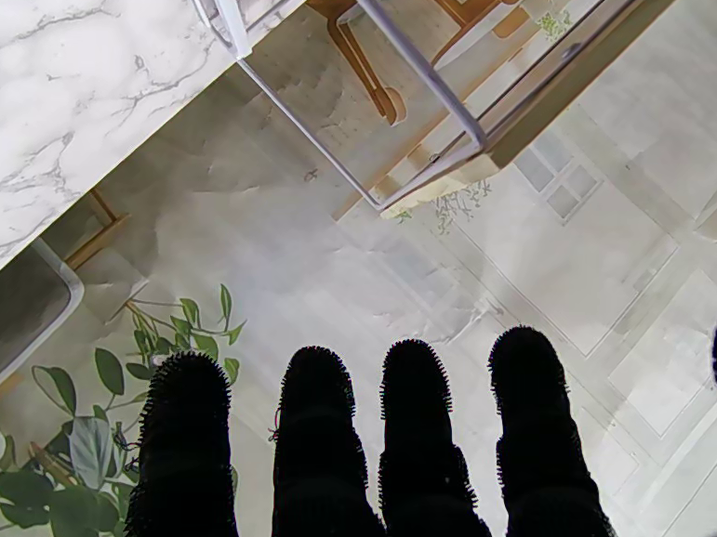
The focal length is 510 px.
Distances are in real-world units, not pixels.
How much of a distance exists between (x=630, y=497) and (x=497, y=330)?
30.4 centimetres

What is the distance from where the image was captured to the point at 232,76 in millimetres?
656

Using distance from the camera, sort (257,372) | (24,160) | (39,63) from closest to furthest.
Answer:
(39,63) → (24,160) → (257,372)

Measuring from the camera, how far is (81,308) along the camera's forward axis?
2.142 feet

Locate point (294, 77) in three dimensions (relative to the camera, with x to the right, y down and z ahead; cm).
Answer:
(-7.7, -24.0, 65.7)

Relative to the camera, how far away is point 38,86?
0.997ft

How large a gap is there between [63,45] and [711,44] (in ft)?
2.85

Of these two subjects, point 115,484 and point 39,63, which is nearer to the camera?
point 39,63

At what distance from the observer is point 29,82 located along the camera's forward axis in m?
0.30

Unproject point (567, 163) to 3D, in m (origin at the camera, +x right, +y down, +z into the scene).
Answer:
(0.296, -0.148, 0.682)

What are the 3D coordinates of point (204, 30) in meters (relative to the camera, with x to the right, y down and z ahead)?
(-0.107, -0.170, 0.382)

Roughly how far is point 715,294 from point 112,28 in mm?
765

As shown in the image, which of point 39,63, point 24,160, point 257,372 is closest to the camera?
point 39,63

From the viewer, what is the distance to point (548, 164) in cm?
67.9

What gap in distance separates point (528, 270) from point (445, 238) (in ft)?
0.40

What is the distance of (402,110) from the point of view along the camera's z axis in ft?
2.16

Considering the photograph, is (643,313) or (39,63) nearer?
(39,63)

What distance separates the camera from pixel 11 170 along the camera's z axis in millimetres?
354

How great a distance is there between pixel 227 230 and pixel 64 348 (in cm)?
23.1

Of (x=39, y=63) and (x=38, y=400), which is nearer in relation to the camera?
(x=39, y=63)

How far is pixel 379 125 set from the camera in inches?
25.86

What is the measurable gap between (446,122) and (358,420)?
40.0cm

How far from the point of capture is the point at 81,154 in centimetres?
40.6
